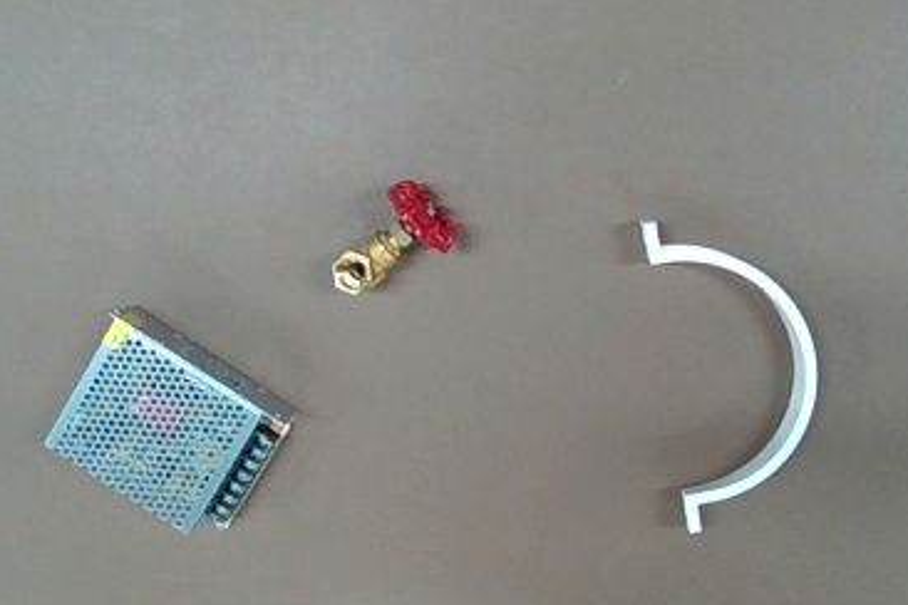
Imagine looking back at the camera from the far side of the scene. Would the red-handled brass valve be on your right or left compared to the white curved bracket?
=> Right
If the wrist camera rolled 180 degrees about its lens axis, on which side of the red-handled brass valve would the white curved bracket appear, right or left?
=> Left
When the perforated metal power supply box at column 162, row 422 is dragged toward the photo's centre, which side of it leads, left or right?
=> Right
When the perforated metal power supply box at column 162, row 422 is dragged toward the photo's centre, which side of it trails, right or left?
=> Left
